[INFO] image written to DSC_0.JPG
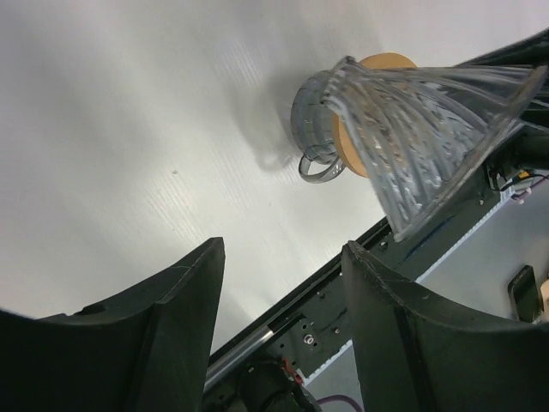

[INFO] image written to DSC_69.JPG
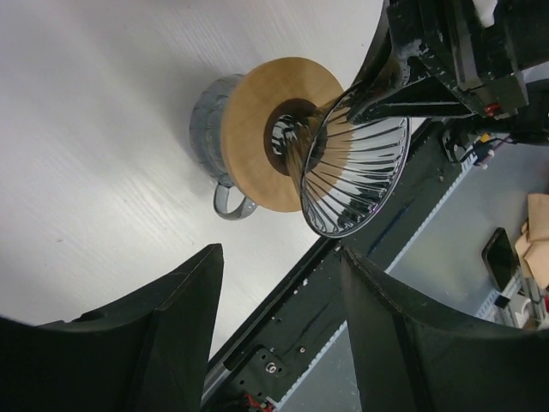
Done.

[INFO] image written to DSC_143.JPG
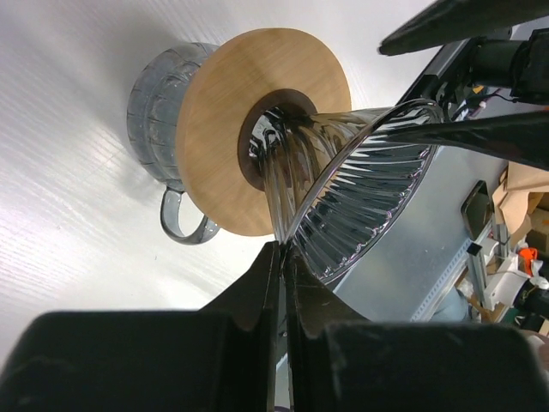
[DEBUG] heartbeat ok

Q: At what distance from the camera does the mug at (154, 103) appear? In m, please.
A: 0.238
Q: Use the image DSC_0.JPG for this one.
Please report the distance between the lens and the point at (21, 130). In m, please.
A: 0.280
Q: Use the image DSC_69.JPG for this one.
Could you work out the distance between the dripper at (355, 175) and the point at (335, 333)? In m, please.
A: 0.322
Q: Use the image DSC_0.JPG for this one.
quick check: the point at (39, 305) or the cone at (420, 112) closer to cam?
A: cone at (420, 112)
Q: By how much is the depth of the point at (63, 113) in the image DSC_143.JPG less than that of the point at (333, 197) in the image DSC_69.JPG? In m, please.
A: 0.049
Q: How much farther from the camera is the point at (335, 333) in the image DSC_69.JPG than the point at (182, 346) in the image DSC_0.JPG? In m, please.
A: 0.414
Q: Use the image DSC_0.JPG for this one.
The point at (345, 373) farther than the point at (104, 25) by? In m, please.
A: 0.251
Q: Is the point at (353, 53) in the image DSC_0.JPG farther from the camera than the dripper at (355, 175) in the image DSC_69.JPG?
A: Yes.
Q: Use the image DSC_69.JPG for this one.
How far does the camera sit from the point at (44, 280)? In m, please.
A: 0.287
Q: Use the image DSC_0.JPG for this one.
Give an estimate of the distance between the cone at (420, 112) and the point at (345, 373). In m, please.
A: 0.503
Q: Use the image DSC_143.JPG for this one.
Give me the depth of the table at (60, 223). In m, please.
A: 0.235
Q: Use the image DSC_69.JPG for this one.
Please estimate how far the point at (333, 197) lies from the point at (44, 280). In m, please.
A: 0.257
